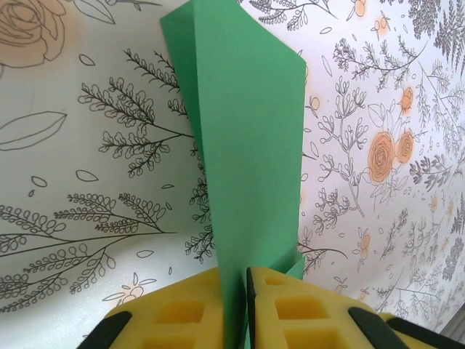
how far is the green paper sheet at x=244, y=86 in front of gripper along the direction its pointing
approx. 1.8 inches
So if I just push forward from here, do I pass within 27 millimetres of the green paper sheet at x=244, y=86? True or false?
false
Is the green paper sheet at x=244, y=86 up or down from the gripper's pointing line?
up
